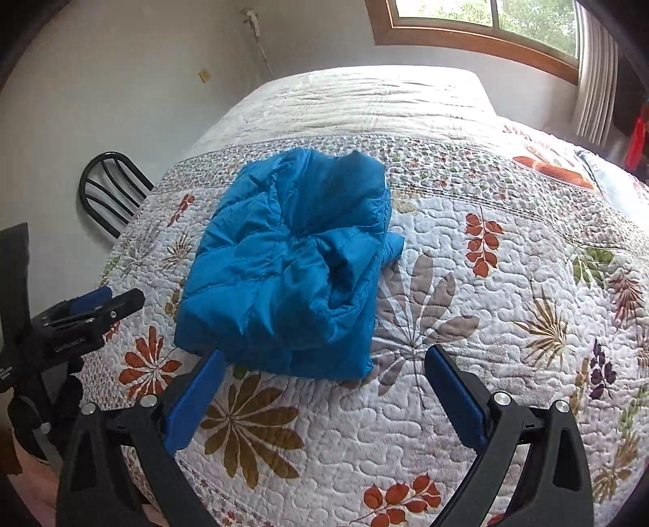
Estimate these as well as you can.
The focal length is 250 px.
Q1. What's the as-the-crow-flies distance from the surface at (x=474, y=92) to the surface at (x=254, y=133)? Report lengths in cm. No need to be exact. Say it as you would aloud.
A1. sixty-eight centimetres

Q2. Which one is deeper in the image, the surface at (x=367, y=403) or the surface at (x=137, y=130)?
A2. the surface at (x=137, y=130)

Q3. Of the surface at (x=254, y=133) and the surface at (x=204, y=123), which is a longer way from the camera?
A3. the surface at (x=204, y=123)

